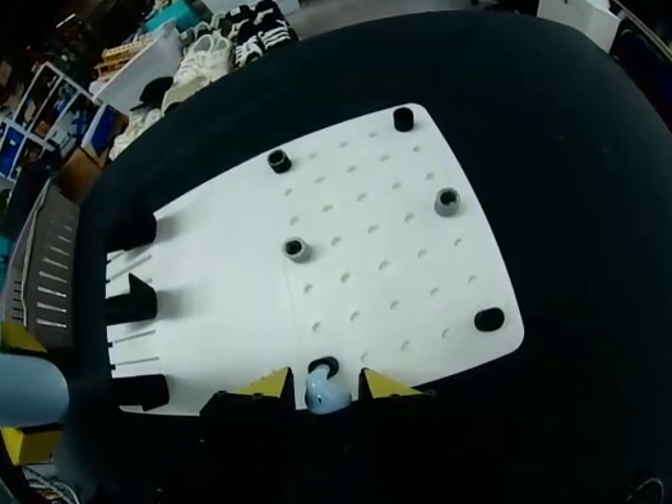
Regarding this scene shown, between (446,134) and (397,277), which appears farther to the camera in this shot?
(446,134)

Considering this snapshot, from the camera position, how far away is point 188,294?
154 millimetres

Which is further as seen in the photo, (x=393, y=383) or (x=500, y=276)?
(x=500, y=276)

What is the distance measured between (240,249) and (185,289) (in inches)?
1.94

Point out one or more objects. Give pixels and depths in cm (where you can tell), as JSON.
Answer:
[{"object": "light blue earbud", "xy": [324, 393], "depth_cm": 8.9}, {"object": "case", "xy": [17, 389]}]

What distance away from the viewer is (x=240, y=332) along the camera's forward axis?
0.453 feet

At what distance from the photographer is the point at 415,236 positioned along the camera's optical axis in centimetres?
13.0

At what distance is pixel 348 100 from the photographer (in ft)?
0.585

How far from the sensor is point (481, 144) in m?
0.144

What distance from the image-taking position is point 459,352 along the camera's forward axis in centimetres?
11.0

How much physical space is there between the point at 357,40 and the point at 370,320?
0.840ft

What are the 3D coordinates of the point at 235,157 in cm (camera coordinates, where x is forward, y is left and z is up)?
(18.8, 7.6, 7.4)

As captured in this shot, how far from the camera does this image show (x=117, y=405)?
0.503ft

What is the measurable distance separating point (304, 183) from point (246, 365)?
0.109m

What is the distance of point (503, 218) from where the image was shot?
128 mm

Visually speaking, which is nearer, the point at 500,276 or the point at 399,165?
the point at 500,276

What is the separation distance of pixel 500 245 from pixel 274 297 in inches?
4.88

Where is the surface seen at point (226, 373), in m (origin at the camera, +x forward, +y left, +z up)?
(0.133, 0.063, -0.069)
